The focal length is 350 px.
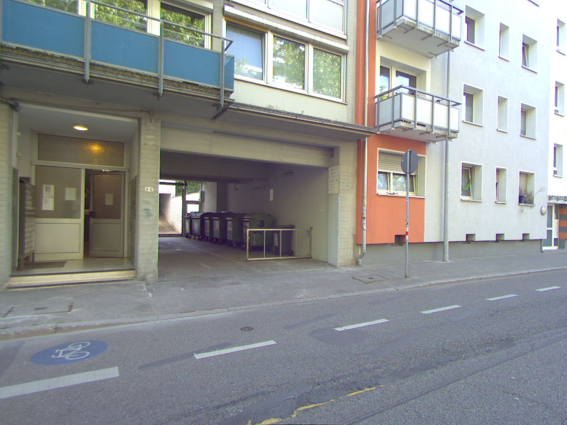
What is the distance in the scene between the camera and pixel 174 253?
1144cm

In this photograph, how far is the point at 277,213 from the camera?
1366 centimetres

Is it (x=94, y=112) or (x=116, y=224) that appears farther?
(x=116, y=224)

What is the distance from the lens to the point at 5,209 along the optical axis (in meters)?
6.67

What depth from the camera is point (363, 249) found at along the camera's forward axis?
10.4 m

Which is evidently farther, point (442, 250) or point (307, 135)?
point (442, 250)

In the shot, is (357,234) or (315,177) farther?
(315,177)

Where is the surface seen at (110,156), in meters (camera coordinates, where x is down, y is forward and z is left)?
(-1.43, 9.56, 4.60)

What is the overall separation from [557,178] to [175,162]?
17.1 meters

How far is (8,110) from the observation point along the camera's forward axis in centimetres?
672

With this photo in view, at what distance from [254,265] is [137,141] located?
4.05 metres

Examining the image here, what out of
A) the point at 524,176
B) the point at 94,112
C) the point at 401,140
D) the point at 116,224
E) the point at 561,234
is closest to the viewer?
the point at 94,112

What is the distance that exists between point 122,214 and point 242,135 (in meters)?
3.86

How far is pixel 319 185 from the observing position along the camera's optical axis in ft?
36.4

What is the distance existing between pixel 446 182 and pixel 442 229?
1.62m

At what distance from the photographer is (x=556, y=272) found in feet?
32.5

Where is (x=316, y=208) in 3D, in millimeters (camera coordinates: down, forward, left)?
(-114, 11284, -1074)

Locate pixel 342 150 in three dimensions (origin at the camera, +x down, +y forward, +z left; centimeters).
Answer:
(-174, 1009, -173)

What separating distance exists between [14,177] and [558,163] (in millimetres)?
20532

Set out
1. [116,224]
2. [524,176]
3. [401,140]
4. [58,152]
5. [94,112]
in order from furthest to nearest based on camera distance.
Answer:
1. [524,176]
2. [401,140]
3. [116,224]
4. [58,152]
5. [94,112]

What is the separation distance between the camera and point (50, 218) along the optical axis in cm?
895

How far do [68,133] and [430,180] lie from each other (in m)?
10.7

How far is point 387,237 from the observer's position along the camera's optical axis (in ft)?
35.1
